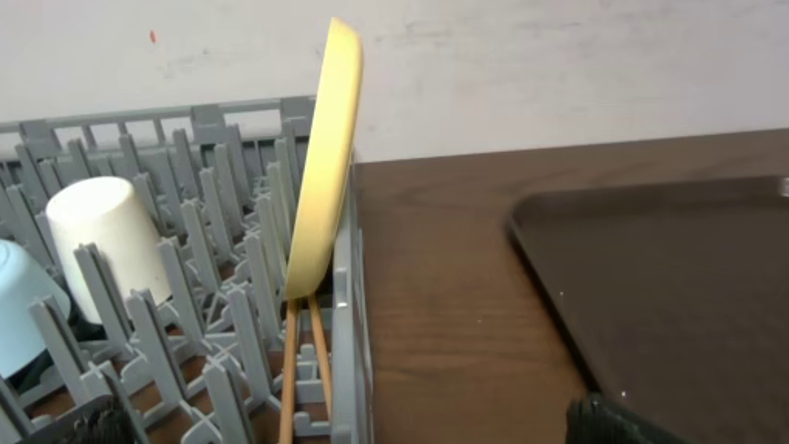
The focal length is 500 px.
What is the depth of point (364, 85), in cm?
56.7
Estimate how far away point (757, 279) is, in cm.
36.4
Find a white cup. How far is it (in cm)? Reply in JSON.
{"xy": [95, 212], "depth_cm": 32.0}
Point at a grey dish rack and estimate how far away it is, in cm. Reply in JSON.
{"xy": [214, 177], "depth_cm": 40.2}
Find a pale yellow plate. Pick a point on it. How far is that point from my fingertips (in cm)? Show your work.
Where the fingertips would meet: pixel (338, 424), depth ≈ 9.5 cm
Pale yellow plate: pixel (331, 132), depth ≈ 24.9 cm
Ahead = object depth - fingertip depth = 24.9 - 9.5 = 15.4 cm
Right of the fingertips ≈ -0.5 cm
Down from the fingertips ≈ -9.0 cm
Total distance = √(ahead² + right² + down²) = √(15.4² + (-0.5)² + (-9.0)²) = 17.8 cm
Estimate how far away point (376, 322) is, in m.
0.365
